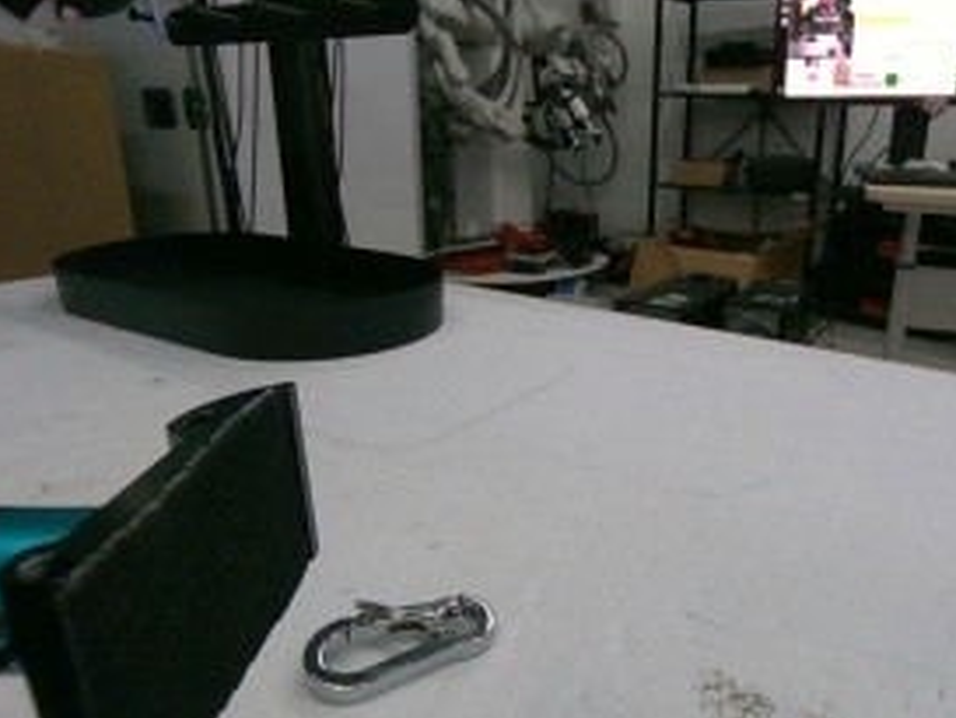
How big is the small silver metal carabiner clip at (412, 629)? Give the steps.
Real span ≈ 4.6 cm
Opposite edges: (306, 673), (481, 601)
Span in pixels = sqrt((481 - 306)^2 + (673 - 601)^2) = 189 px
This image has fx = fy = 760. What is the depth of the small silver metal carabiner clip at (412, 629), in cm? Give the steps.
Depth = focal length * real span / span in pixels = 760 * 4.6 / 189 = 18.5 cm
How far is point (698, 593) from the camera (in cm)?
22.3
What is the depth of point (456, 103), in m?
2.96
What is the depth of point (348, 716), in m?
0.18
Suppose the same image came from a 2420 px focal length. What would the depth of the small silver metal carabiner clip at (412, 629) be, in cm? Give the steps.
Depth = focal length * real span / span in pixels = 2420 * 4.6 / 189 = 58.9 cm
